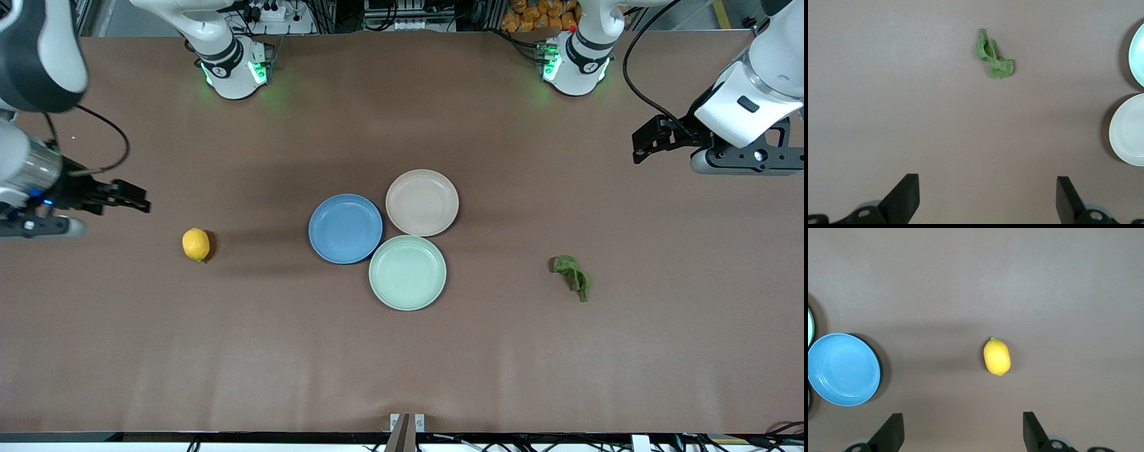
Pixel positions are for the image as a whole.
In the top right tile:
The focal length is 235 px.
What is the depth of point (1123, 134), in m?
0.618
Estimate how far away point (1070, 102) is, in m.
0.611
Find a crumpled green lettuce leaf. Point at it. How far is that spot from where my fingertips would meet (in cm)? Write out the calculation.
Where the fingertips would meet: pixel (988, 187), depth ≈ 16.4 cm
Crumpled green lettuce leaf: pixel (994, 60), depth ≈ 54.9 cm
Forward = object depth − fingertip depth = 54.9 − 16.4 = 38.5 cm
Right of the fingertips ≈ -1.0 cm
Down from the fingertips ≈ -15.2 cm
Straight-line distance = √(forward² + right² + down²) = √(38.5² + (-1.0)² + (-15.2)²) = 41.4 cm
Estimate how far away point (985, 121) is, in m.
0.620
